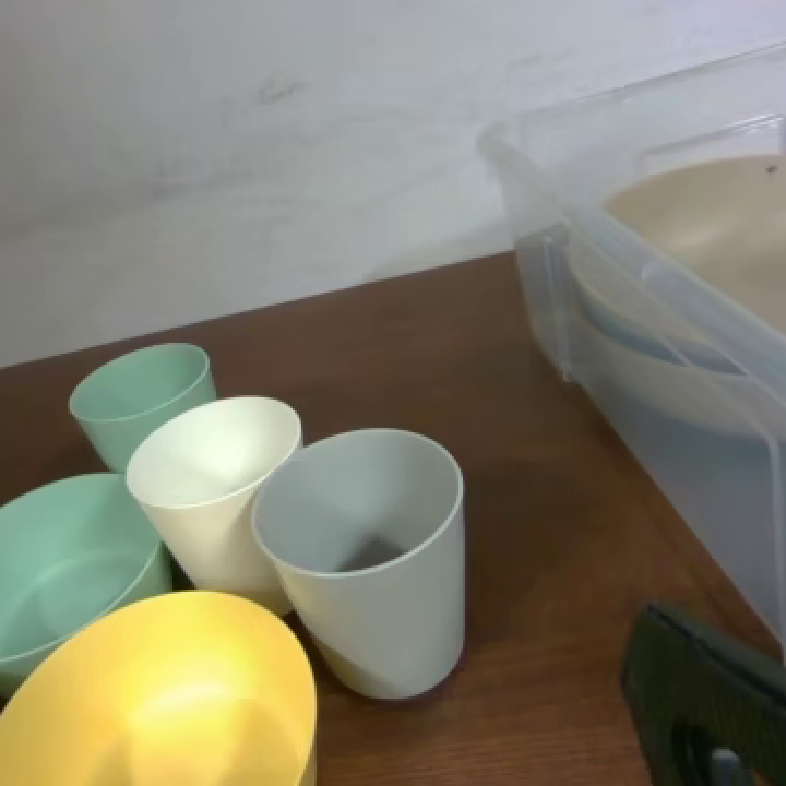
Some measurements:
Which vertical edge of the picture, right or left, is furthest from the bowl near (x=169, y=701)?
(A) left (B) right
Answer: B
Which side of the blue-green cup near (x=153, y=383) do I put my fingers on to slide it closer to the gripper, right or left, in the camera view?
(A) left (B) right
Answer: A
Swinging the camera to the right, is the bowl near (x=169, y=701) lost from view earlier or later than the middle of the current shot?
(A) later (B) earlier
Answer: B
